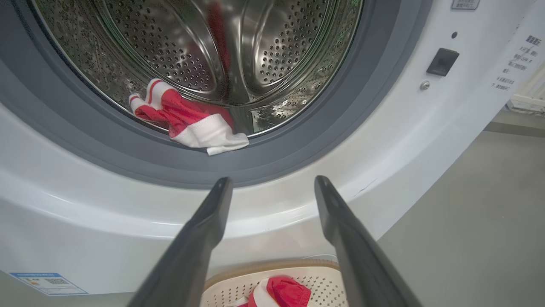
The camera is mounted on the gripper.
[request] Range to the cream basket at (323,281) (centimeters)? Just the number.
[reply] 38.8
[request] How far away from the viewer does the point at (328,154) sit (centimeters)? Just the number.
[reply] 23.8
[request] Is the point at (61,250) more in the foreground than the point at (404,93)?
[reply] no
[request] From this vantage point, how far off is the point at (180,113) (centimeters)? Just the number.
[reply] 25.2
